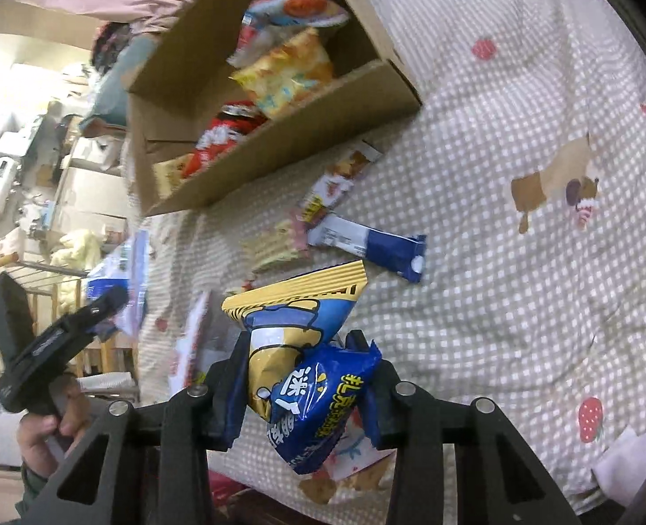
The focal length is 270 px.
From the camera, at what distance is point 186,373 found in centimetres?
15.3

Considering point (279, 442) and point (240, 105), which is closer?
point (279, 442)

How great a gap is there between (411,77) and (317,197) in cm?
12.7

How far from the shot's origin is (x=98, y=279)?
0.198m

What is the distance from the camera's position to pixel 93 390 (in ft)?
3.290

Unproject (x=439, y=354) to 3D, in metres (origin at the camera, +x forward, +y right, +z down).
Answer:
(0.140, 0.067, 0.052)

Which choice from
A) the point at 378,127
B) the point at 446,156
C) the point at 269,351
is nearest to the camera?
the point at 269,351

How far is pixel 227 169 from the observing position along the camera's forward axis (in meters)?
0.199

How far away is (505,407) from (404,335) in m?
0.078

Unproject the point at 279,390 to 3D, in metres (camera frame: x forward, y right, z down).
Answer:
(0.084, -0.014, 0.043)

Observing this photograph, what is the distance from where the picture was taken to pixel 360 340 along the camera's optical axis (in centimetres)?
10.4

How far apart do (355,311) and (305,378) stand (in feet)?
0.326

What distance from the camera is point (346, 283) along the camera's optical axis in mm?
101

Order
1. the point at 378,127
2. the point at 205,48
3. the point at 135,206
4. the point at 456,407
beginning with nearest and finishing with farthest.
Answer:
1. the point at 456,407
2. the point at 378,127
3. the point at 205,48
4. the point at 135,206

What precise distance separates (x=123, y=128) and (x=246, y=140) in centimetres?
54.7

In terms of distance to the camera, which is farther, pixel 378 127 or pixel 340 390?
pixel 378 127

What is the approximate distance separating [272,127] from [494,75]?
161 mm

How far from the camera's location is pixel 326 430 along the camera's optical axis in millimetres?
82

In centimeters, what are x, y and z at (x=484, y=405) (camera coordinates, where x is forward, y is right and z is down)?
(6.6, 5.1, 4.3)

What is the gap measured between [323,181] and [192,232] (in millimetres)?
210

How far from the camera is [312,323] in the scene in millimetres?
96

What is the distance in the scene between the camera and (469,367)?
0.416 feet

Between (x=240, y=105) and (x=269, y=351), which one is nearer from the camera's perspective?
(x=269, y=351)
